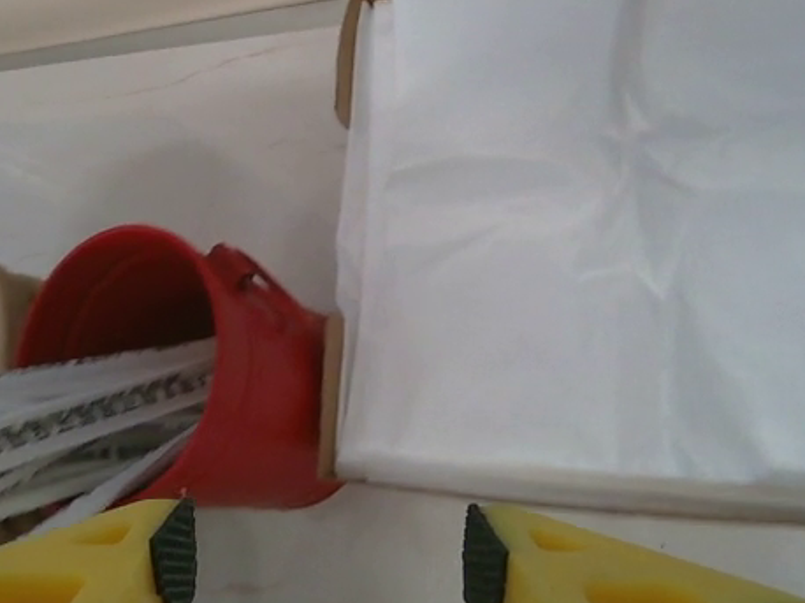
lateral delta fingertips to the red cup near (218, 377)
[cm] Return JSON. Positive means right. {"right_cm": -3.2}
Question for the scene: gripper goes 20 cm ahead in its facing direction — is the red cup near (218, 377) still beyond it? Return JSON. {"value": false}
